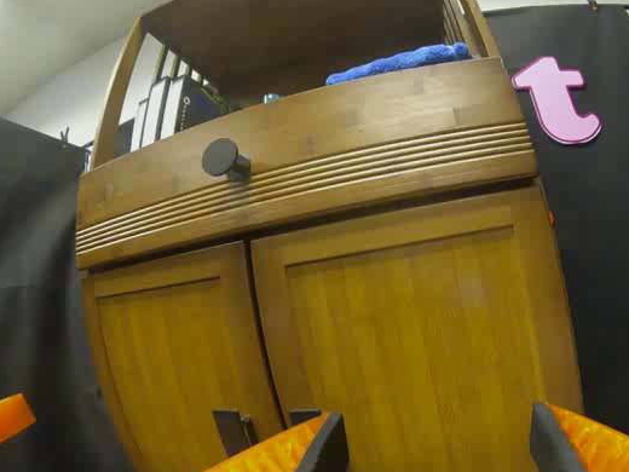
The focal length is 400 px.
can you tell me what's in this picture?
a tilted, low view of a brown wooden cabinet with a drawer, two doors and an open shelf on top, with dark curtain-like material around it, a pink letter t to the right and orange and black gripper parts at the bottom.
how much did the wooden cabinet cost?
can't tell from the photo
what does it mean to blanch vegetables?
boil them briefly, then chill in ice water
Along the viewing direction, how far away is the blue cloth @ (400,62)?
The blue cloth @ (400,62) sits 39.9 centimeters from the camera.
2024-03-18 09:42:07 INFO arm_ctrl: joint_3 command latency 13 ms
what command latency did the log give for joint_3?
the log gives a latency of 13 ms.
